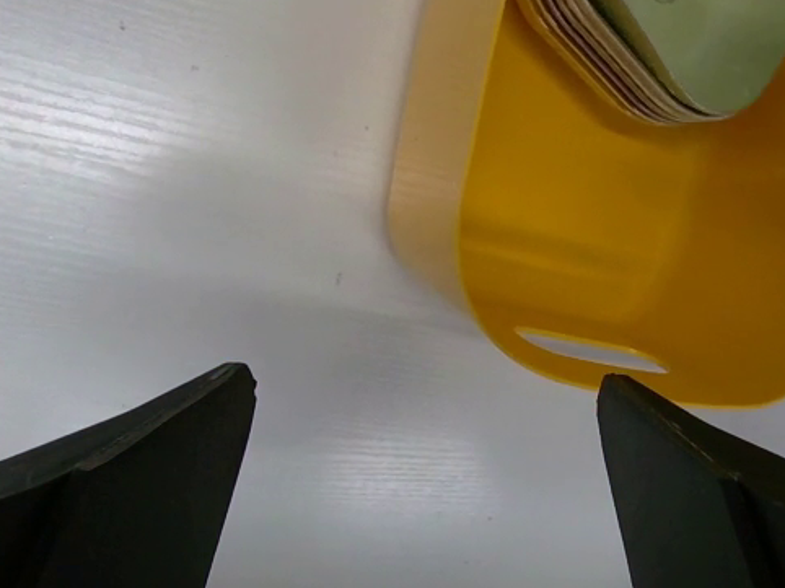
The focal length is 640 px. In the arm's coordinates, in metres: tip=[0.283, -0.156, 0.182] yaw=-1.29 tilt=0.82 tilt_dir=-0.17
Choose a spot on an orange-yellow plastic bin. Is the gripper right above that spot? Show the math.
Orange-yellow plastic bin: pixel (706, 251)
Spot straight below the gripper: (283, 290)
Error right in the picture ≈ 0.229 m
Error up in the picture ≈ 0.016 m
Picture right, in the arm's axes = (cos(yaw), sin(yaw)) = (cos(-1.29), sin(-1.29)) = (0.277, -0.961)
Picture up, in the arm's axes = (-sin(yaw), cos(yaw)) = (0.961, 0.277)
Move = error right × picture right + error up × picture up = 0.229 × (0.277, -0.961) + 0.016 × (0.961, 0.277) = (0.079, -0.216) m
Target = tip + move = (0.283, -0.156) + (0.079, -0.216) = (0.362, -0.372) m
Length of the move = √(0.079² + (-0.216)²) = 0.230 m
Lined up (within 0.02 m)? 0.230 ≥ 0.02, so no
